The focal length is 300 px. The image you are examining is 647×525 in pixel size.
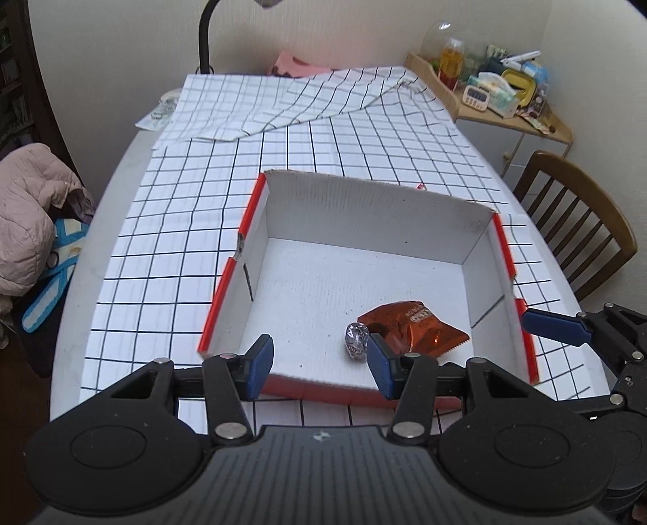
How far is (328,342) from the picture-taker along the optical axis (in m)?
0.327

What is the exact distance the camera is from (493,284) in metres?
0.303

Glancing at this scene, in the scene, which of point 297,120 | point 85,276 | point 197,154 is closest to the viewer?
point 85,276

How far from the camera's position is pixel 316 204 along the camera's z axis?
352mm

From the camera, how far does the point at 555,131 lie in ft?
2.549

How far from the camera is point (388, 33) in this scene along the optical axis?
2.419 ft

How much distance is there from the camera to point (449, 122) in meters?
0.662

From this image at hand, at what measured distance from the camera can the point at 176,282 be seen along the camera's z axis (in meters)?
0.354

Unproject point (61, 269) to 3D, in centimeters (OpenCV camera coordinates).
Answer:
(-76.8, 0.1, 65.5)

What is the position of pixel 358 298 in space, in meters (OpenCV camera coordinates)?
(0.046, 0.035, 0.362)

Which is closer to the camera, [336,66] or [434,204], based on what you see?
[434,204]

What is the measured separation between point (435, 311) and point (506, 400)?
31.0cm

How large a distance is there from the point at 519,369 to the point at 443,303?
5.97 inches

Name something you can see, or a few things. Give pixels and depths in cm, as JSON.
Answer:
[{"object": "white box", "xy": [364, 225], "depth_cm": 37.0}]

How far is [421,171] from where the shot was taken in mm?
532

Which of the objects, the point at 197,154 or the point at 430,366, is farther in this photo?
the point at 197,154

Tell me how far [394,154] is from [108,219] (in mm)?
537

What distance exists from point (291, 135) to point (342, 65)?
49.4 cm
